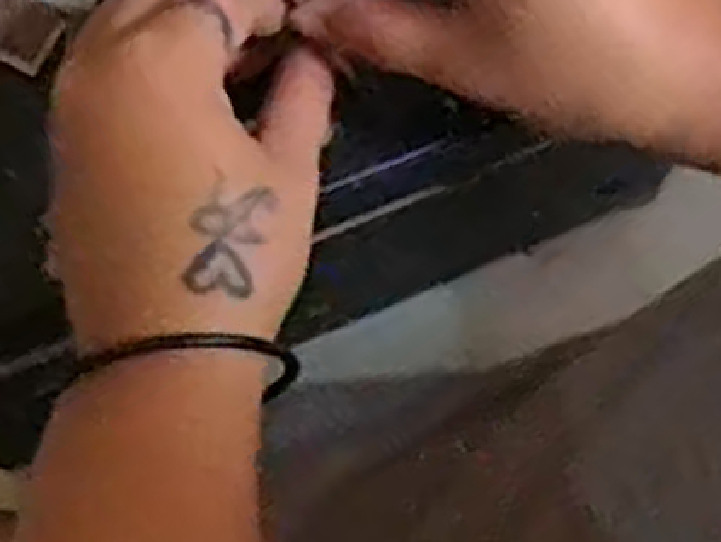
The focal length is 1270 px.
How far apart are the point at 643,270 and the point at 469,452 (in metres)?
0.143

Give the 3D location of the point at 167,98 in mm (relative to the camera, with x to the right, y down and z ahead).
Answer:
(-45, -40, 295)

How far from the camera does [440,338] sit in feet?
1.605

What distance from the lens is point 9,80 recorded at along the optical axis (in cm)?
37.2

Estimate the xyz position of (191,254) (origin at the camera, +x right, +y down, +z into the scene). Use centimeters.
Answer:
(-3.9, -0.4, 29.4)

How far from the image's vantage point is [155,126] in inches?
11.67

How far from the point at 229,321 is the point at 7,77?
0.414 feet

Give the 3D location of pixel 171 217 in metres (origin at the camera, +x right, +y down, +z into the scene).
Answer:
(-0.044, -0.013, 0.295)

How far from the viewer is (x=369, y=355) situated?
47.8 cm

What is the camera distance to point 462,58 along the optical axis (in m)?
0.309

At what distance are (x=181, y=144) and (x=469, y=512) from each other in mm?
169

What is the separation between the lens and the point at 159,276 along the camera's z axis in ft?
0.968

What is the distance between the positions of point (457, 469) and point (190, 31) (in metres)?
0.176

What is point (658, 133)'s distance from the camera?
299mm

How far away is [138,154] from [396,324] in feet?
0.666

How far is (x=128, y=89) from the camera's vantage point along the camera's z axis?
0.299 metres

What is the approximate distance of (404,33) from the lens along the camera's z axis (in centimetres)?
31.6

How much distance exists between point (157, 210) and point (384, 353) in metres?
0.197
